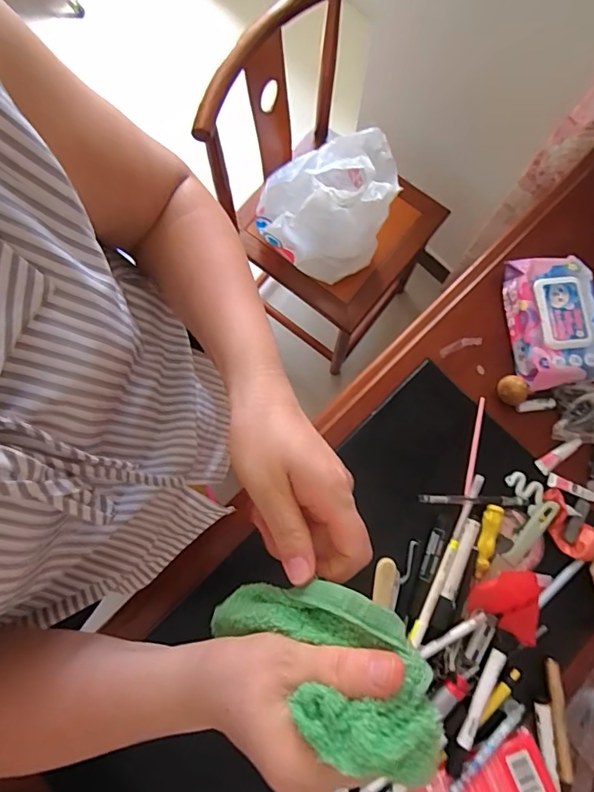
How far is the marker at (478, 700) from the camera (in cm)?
54.6
